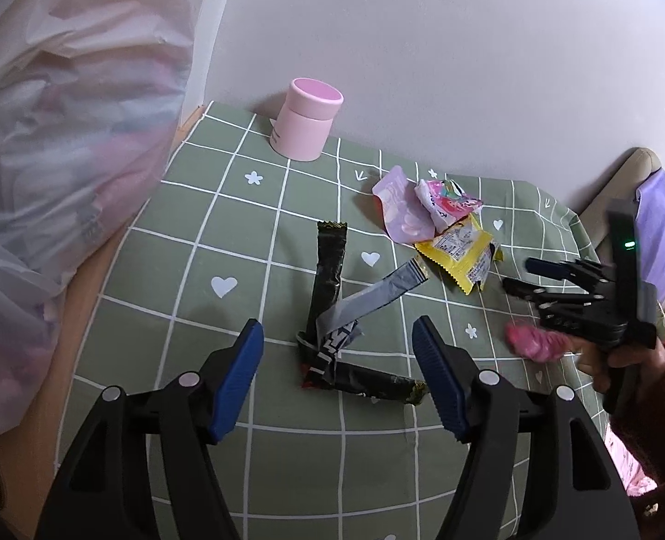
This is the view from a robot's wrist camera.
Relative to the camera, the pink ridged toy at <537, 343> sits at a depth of 214 mm.
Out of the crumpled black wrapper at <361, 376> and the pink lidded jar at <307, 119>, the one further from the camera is the pink lidded jar.
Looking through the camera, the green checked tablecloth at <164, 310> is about 148 mm away.
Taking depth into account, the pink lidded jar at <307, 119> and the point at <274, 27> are 123 mm apart.
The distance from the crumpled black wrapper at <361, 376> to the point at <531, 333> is 187 mm.
